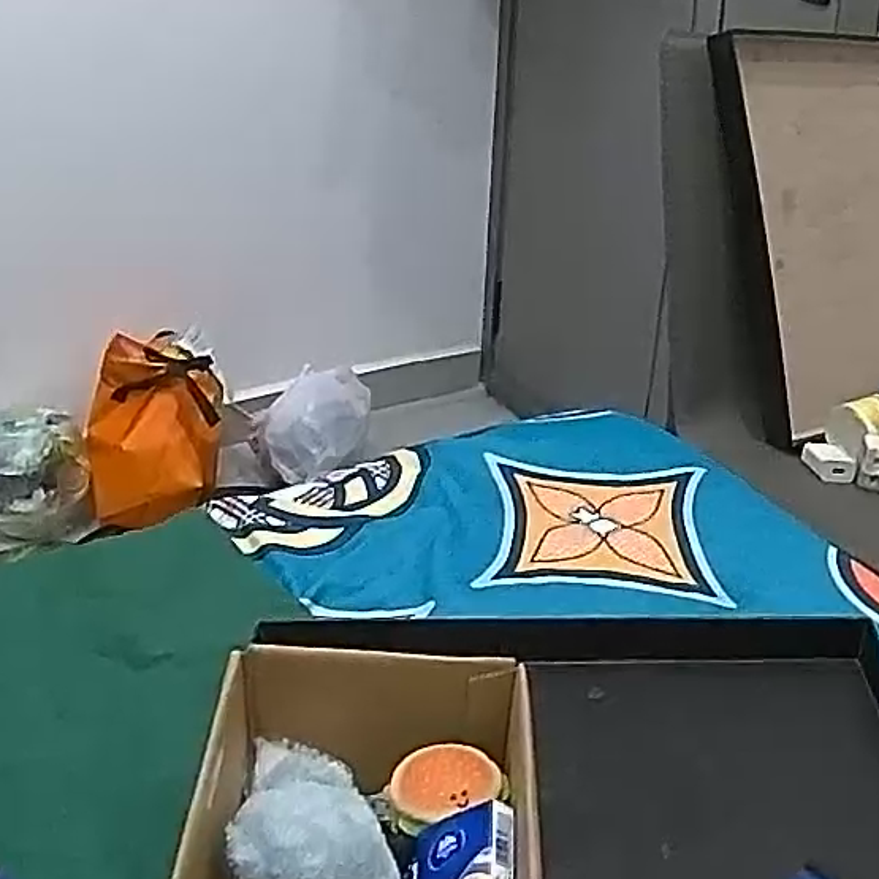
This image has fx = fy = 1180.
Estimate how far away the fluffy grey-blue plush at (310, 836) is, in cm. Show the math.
Real size ~ 7.4 cm
Edge pixels: (224, 836), (387, 836)
Size in the image = 387 - 224 = 163 px
Distance from the camera = focal length * real size / size in the image = 1180 * 7.4 / 163 = 53.6 cm
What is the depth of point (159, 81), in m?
1.60
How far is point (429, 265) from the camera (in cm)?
202.1
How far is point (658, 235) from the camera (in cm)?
168.2
